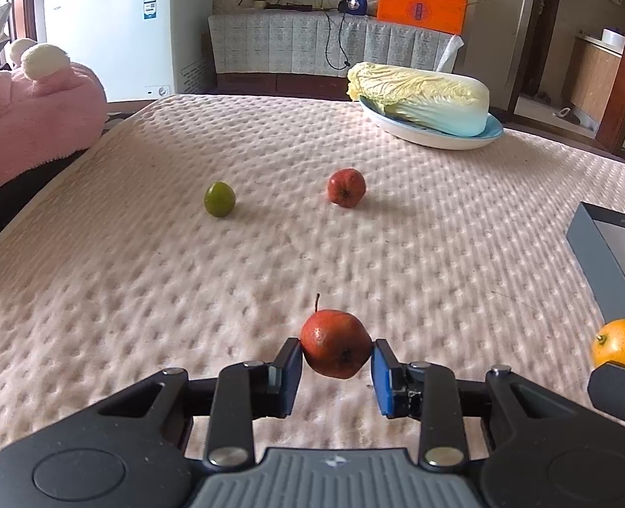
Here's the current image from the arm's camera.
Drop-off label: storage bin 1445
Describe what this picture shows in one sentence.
A black two-fingered gripper holds a small round fruit with a stem above a pale pink quilted surface, with other produce and household items around it.

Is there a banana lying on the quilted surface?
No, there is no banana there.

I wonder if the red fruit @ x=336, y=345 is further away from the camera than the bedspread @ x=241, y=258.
no

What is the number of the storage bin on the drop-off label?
Bin 1445

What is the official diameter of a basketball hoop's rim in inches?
18 inches

